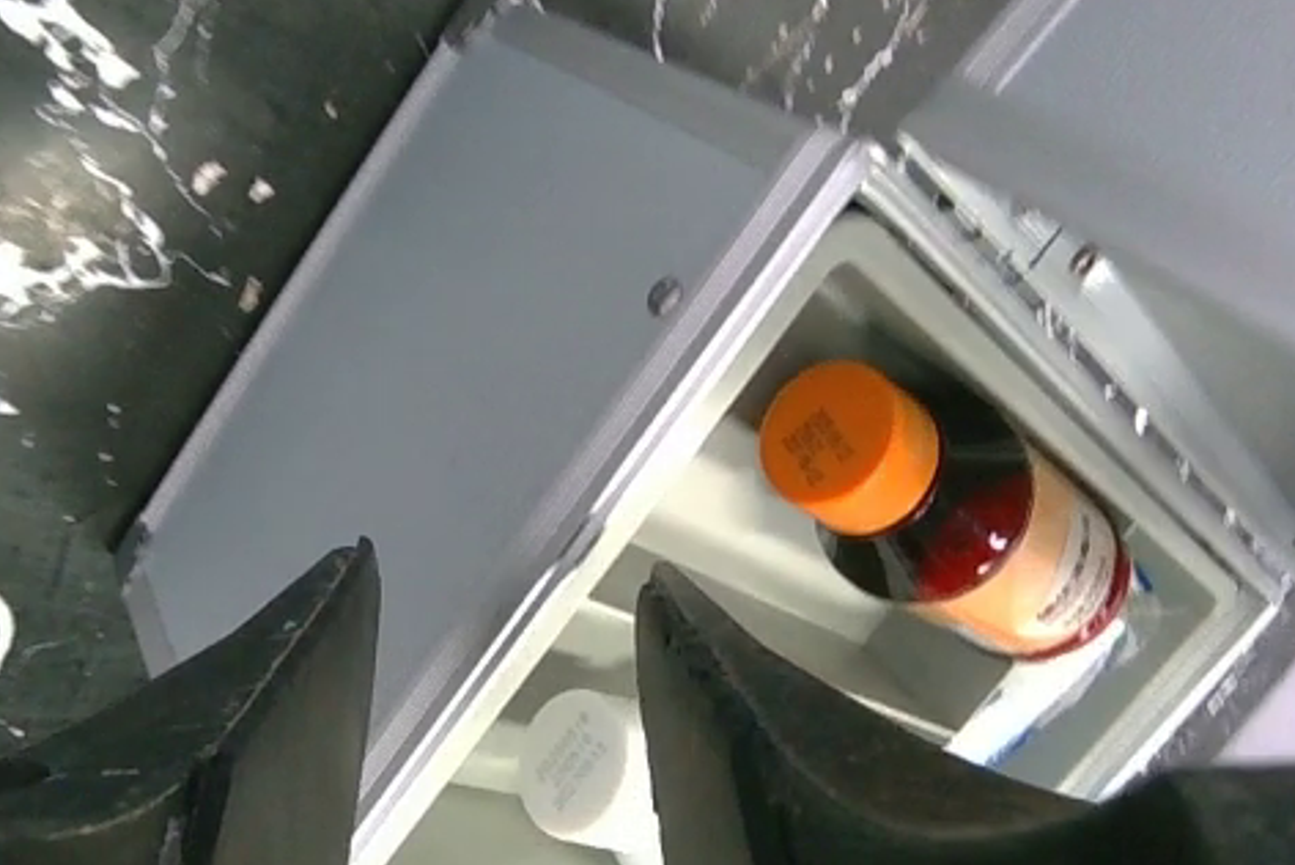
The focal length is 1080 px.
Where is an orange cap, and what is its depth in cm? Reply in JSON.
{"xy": [849, 440], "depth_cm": 19.0}
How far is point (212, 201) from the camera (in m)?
0.22
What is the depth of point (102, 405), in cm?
23.6
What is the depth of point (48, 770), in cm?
7.2
